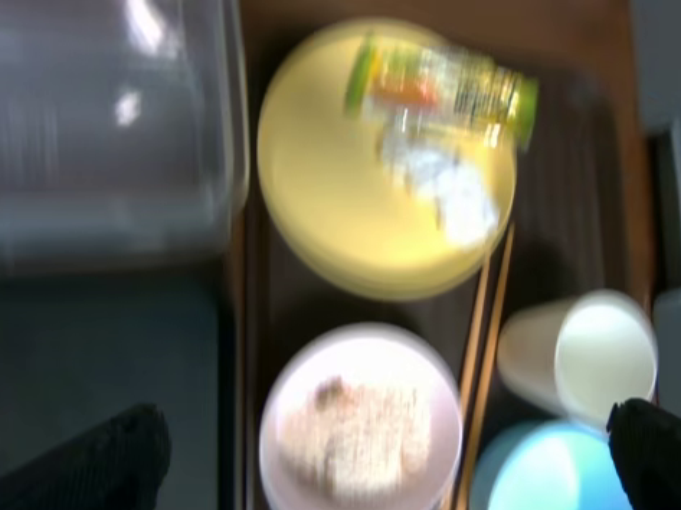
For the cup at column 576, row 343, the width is 9.8 cm.
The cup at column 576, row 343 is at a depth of 29.6 cm.
